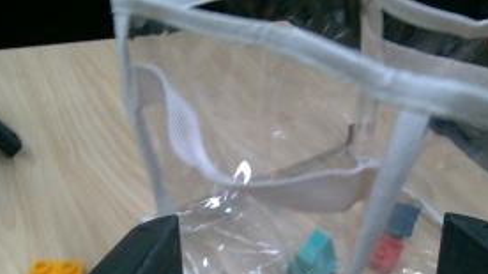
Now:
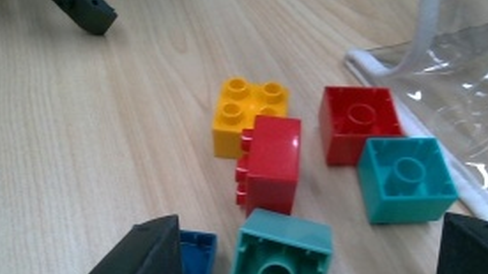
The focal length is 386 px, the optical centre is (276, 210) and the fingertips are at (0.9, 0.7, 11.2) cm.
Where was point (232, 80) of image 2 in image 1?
[37, 263]
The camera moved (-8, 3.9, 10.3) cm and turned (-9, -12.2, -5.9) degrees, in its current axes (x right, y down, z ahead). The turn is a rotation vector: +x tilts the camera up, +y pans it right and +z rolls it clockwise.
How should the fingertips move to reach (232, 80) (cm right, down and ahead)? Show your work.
In image 1: (37, 263)
Lens distortion: small
With the camera's turn undone = (37, 263) rotated by (9, 12.2, 5.9) degrees = (139, 181)
Disparity in y = 181 − 80 = 101 px
Pixels from centre = 181 − 210 = -29 px
Depth = (focal length × move down − pixels from centre × move ahead) ÷ disparity = (386 × 3.9 − (-29) × 10.3) ÷ 101 = (1505.4 − (-298.7)) ÷ 101 = 1804.1 ÷ 101 = 17.9 cm
Right of the camera = (x − centre x) × depth ÷ focal length = (232 − 276) × 17.9 ÷ 386 = -2.0 cm
Down from the camera = (y − centre y) × depth ÷ focal length = (80 − 210) × 17.9 ÷ 386 = -6.0 cm
Offset = (right, down, depth) − fingertips = (-2.0, -6.0, 17.9) − (0.9, 0.7, 11.2) = (-2.9, -6.7, 6.7) cm
Would the fingertips close on that exact spot? no
